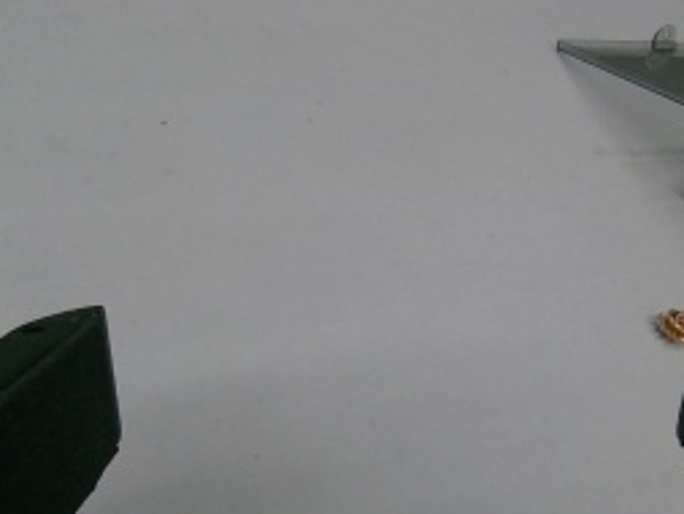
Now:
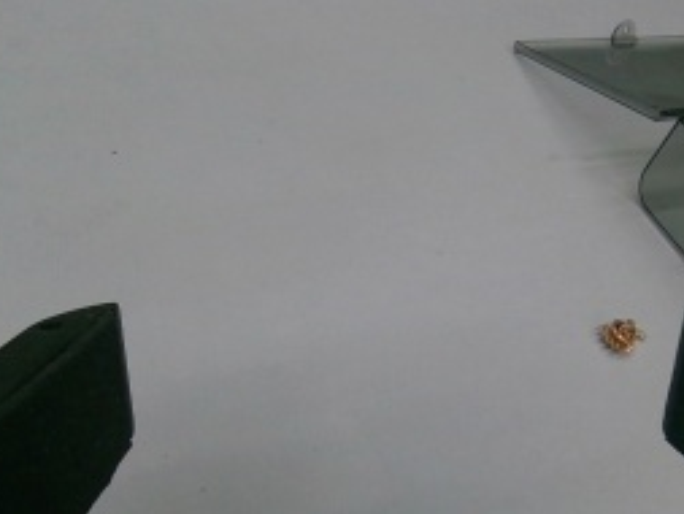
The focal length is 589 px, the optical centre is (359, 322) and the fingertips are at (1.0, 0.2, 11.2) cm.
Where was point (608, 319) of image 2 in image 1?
[663, 308]
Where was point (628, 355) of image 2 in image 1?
[683, 344]
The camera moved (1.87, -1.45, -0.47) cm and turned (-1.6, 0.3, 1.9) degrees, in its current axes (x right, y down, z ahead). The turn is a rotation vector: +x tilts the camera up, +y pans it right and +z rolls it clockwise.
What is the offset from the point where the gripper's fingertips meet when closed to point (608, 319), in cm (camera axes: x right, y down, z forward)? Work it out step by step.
Same point in image 1: (663, 308)
Lens distortion: small
Corrected for the turn = (663, 308) rotated by (1.6, -0.3, -1.9) degrees = (659, 282)
Shift in x = 659 - 608 = 51 px
Pixels from centre = 659 - 359 = 300 px
Depth = (focal length * move right - pixels from centre * move ahead) / shift = (589 * 1.87 - 300 * (-0.47)) / 51 = (1101.43 - (-141)) / 51 = 1242.43 / 51 = 24.4 cm
Right of the camera = (x - centre x) * depth / focal length = (608 - 359) * 24.4 / 589 = 10.3 cm
Down from the camera = (y - centre y) * depth / focal length = (319 - 322) * 24.4 / 589 = -0.1 cm
Offset = (right, down, depth) - fingertips = (10.3, -0.1, 24.4) - (1.0, 0.2, 11.2) = (9.3, -0.3, 13.2) cm
Would closing now pinch that exact spot? no
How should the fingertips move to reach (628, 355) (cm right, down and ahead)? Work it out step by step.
Same point in image 1: (683, 344)
Lens distortion: small
Corrected for the turn = (683, 344) rotated by (1.6, -0.3, -1.9) degrees = (679, 317)
Shift in x = 679 - 628 = 51 px
Pixels from centre = 679 - 359 = 320 px
Depth = (focal length * move right - pixels from centre * move ahead) / shift = (589 * 1.87 - 320 * (-0.47)) / 51 = (1101.43 - (-150.4)) / 51 = 1251.83 / 51 = 24.5 cm
Right of the camera = (x - centre x) * depth / focal length = (628 - 359) * 24.5 / 589 = 11.2 cm
Down from the camera = (y - centre y) * depth / focal length = (355 - 322) * 24.5 / 589 = 1.4 cm
Offset = (right, down, depth) - fingertips = (11.2, 1.4, 24.5) - (1.0, 0.2, 11.2) = (10.2, 1.2, 13.3) cm
Would closing now pinch that exact spot? no
